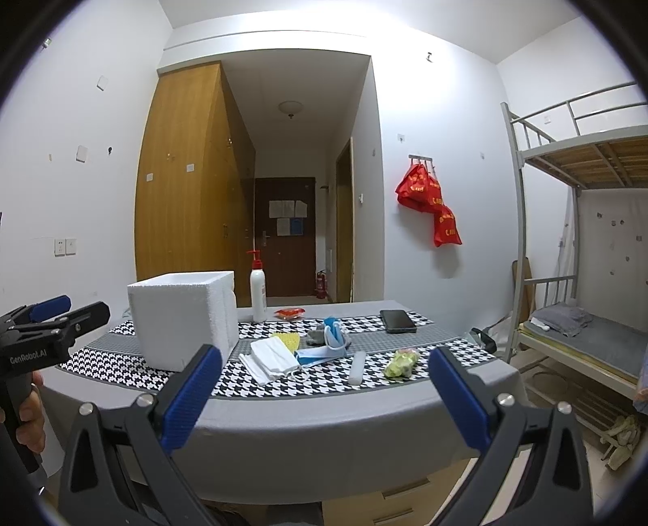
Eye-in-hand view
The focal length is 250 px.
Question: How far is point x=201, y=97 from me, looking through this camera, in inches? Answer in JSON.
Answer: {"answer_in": 54.7}

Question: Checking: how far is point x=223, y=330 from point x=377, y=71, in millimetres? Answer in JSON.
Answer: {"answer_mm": 2086}

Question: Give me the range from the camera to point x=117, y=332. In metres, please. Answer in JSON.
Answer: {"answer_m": 0.502}

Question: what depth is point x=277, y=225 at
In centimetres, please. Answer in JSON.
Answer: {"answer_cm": 408.2}

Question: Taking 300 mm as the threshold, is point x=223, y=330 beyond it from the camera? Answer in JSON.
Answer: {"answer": true}

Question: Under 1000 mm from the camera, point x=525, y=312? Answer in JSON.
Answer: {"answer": false}

